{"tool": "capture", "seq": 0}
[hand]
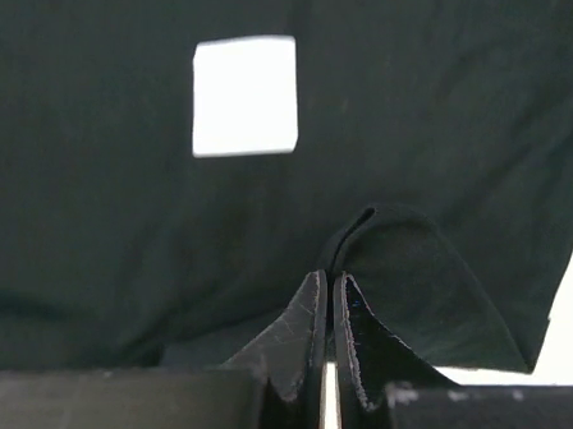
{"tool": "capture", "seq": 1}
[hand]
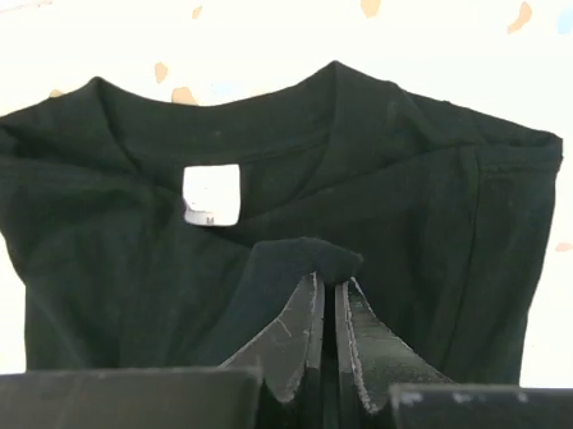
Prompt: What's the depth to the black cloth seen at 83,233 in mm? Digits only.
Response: 248

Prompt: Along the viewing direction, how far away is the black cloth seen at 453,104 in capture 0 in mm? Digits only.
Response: 241

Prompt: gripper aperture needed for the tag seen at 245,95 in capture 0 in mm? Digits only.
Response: 49

